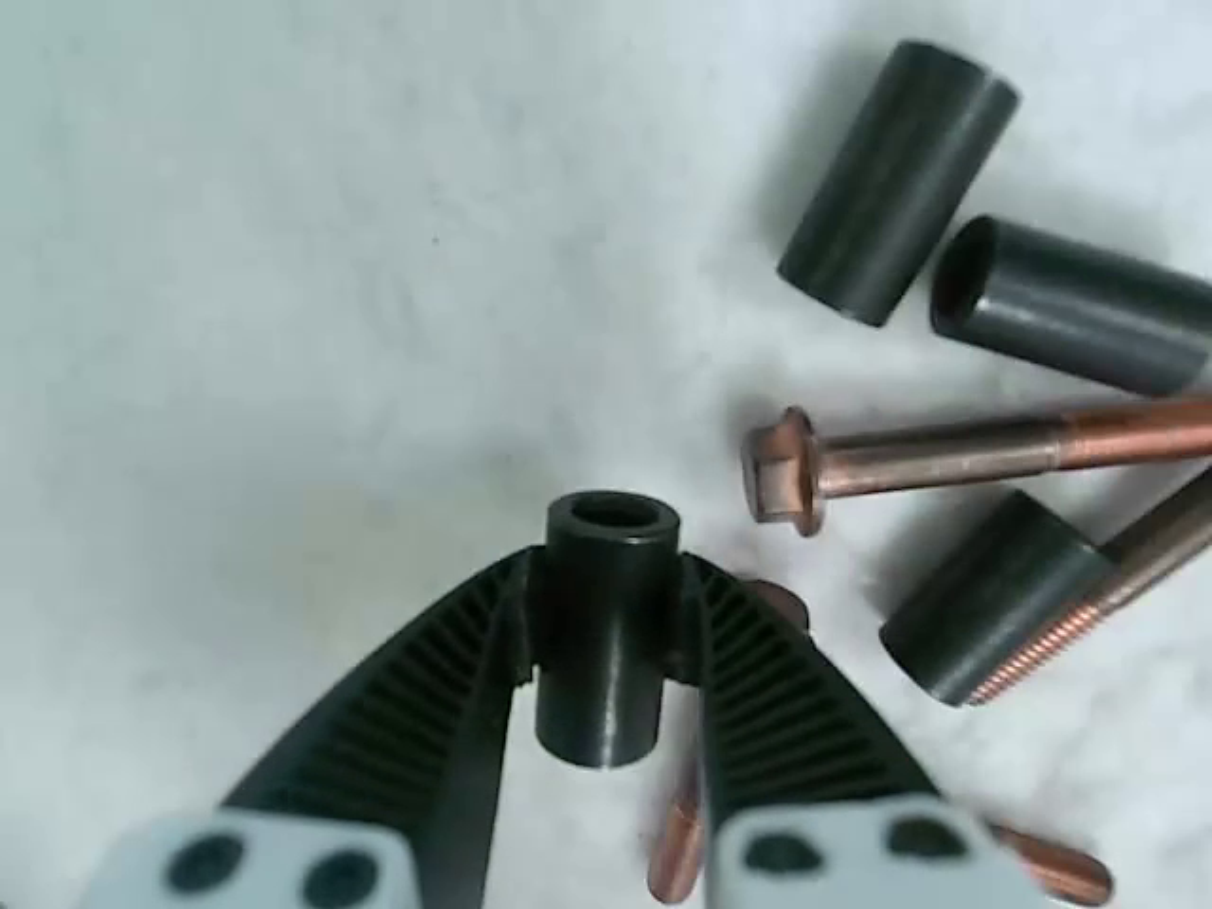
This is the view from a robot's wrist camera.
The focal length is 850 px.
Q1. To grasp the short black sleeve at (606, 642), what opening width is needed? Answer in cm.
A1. 2.0 cm

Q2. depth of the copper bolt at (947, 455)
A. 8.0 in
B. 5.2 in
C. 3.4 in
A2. B

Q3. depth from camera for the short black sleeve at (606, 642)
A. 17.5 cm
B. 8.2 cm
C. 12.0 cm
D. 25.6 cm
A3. C

